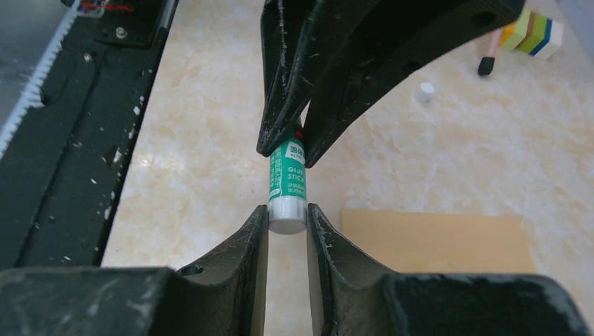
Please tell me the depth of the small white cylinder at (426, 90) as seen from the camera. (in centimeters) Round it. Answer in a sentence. The distance from the camera to the small white cylinder at (426, 90) is 41 centimeters.
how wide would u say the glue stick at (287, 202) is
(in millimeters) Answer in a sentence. The width across the glue stick at (287, 202) works out to 18 millimeters.
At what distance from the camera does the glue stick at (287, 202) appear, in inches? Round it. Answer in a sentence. In this image, the depth of the glue stick at (287, 202) is roughly 6 inches.
